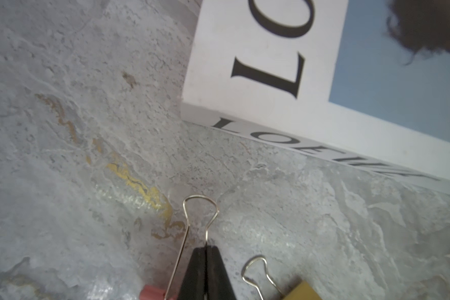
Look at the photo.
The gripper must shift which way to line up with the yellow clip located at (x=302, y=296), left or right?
The side of the gripper that the yellow clip located at (x=302, y=296) is on is the right.
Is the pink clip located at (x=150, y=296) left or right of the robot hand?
To line up with the pink clip located at (x=150, y=296), the gripper must shift left.
